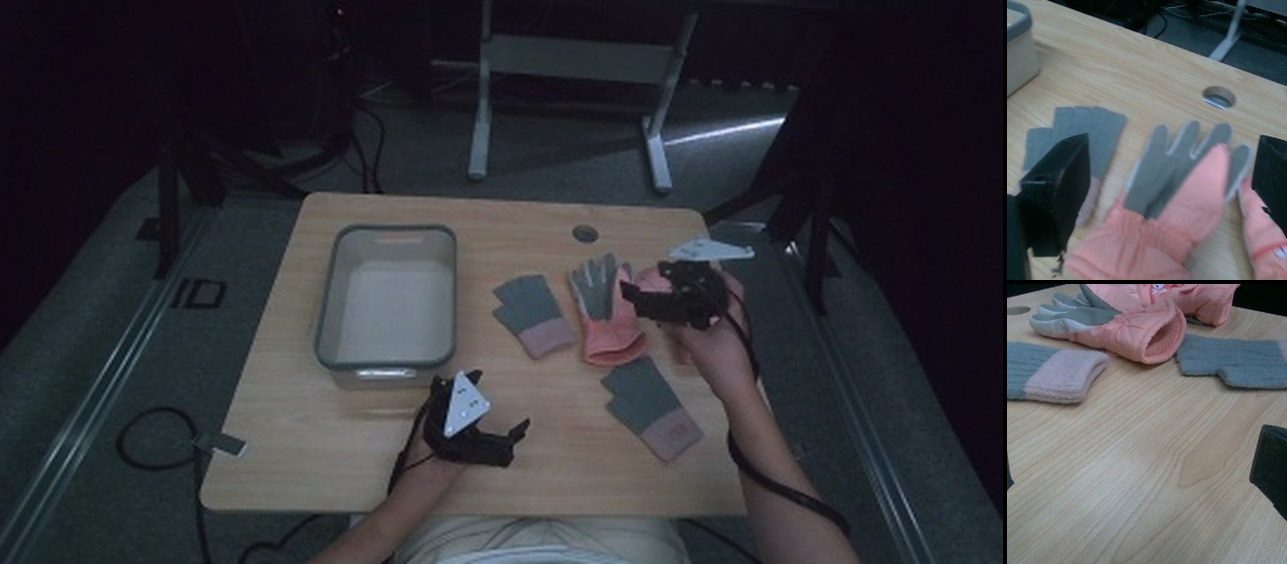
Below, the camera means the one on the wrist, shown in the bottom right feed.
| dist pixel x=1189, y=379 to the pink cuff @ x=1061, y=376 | 12 centimetres |
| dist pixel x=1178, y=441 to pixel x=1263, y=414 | 8 centimetres |
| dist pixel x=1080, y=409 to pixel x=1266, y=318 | 34 centimetres |
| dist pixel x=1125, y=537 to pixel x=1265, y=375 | 20 centimetres |
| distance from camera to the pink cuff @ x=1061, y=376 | 21 centimetres |
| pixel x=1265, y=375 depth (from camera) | 25 centimetres |
